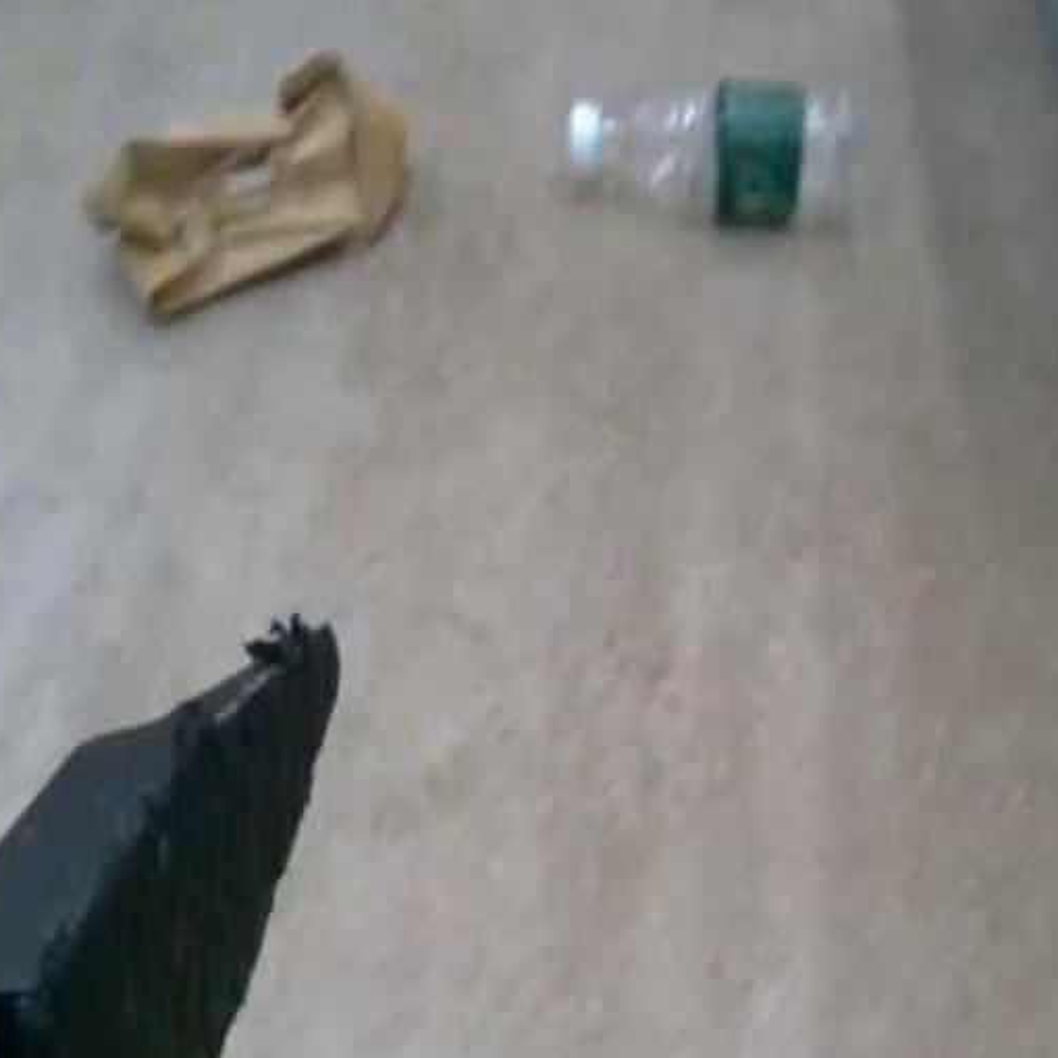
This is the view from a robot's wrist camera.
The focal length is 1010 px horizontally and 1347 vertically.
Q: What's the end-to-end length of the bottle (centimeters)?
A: 17.6 centimetres
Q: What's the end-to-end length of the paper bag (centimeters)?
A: 16.8 centimetres
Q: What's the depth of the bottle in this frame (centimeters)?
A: 60.4 centimetres
